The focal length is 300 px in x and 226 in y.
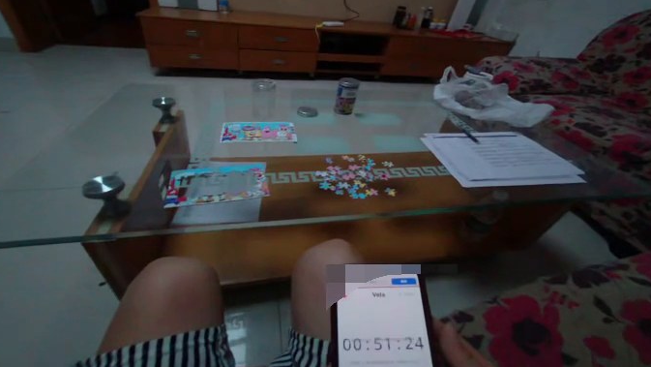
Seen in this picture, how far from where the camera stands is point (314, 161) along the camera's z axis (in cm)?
59.5

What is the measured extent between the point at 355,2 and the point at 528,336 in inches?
85.23

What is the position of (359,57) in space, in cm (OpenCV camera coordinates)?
(22.0, -108.1, 177.8)

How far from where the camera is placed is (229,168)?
0.559m

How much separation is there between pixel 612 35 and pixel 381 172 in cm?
157.0

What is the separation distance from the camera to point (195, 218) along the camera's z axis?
2.765 feet

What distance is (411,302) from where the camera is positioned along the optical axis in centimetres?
28.5

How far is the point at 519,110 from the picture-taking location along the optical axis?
2.545 feet

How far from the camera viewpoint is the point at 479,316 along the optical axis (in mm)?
497

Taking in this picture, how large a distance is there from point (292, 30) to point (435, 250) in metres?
1.583

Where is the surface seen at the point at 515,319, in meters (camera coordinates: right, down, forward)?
(0.267, 0.243, 0.488)

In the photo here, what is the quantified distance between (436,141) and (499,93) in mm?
307

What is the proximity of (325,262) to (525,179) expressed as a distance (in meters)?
0.485

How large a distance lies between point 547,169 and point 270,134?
0.606 metres

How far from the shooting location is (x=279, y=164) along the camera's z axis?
1.920ft

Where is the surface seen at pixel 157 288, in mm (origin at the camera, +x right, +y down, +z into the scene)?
(-176, 139, 373)

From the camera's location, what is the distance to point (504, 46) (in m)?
1.875

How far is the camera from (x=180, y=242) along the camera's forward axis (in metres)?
0.760
